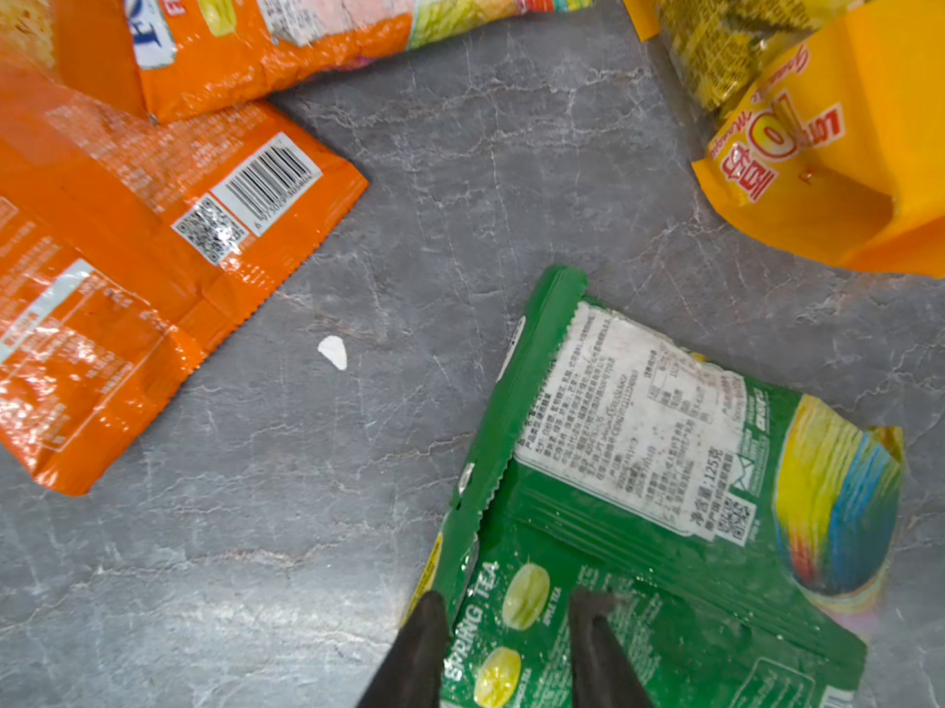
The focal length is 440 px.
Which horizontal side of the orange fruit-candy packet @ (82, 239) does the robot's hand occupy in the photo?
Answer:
right
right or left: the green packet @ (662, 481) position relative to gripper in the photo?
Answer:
right
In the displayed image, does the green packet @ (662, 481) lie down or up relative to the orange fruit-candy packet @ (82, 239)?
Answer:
down
